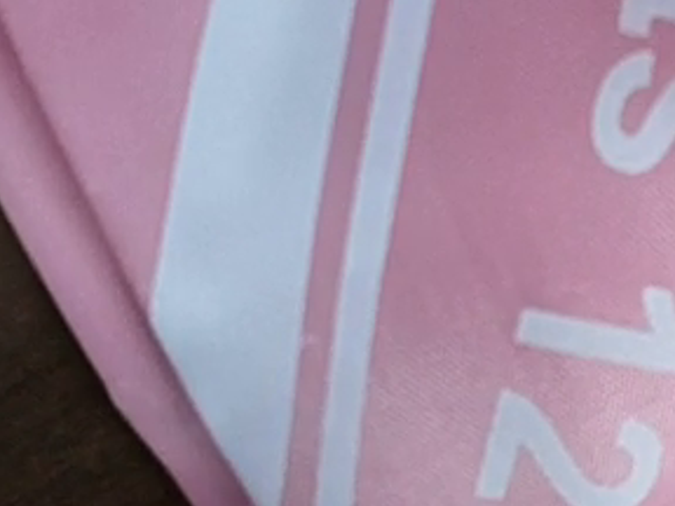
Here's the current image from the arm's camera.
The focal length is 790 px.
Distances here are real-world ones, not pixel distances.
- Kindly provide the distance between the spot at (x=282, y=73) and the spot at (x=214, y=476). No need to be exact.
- It comes to 4 cm.
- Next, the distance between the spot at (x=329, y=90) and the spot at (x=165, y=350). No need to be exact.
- Just about 3 cm.
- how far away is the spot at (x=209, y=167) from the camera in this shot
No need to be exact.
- Around 8 cm.
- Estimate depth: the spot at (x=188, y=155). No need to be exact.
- The camera is 8 cm from the spot at (x=188, y=155).
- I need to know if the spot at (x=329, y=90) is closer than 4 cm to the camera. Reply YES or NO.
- NO
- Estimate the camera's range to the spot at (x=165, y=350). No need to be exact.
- It's about 8 cm away.
